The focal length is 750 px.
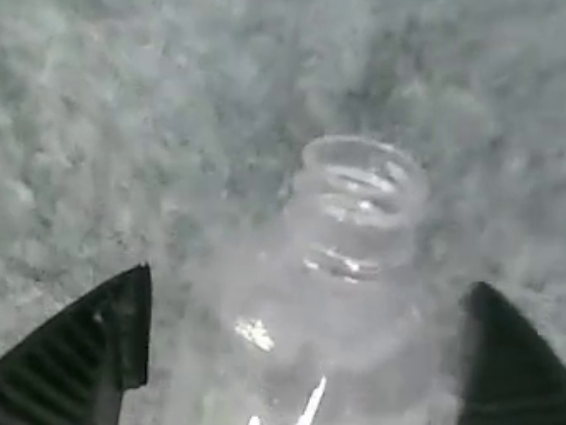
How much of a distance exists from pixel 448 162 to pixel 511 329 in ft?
0.11

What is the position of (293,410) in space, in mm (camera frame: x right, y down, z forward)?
(2, 39, 151)

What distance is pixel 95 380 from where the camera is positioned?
4.15 inches

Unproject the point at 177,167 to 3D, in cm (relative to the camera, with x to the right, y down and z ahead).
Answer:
(-2.0, -0.8, 13.7)

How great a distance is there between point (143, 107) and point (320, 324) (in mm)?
52

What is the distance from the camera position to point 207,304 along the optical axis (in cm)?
14.8

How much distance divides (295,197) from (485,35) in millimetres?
43

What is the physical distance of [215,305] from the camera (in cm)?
14.7

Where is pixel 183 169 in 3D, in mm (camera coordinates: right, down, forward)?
(-18, -8, 137)

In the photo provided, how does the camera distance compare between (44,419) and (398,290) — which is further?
(398,290)

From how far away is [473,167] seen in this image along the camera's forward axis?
13.8 cm

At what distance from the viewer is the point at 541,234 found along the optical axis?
14.4 centimetres

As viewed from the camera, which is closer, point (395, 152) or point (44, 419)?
point (44, 419)

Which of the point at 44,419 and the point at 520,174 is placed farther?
the point at 520,174

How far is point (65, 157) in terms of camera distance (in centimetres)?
13.6

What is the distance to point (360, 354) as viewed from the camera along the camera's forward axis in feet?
0.48

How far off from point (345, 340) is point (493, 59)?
0.06m

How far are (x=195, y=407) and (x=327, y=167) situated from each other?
0.186ft

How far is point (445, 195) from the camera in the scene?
0.14m

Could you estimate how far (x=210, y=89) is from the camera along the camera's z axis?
13.0 cm

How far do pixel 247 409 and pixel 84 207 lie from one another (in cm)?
5.2
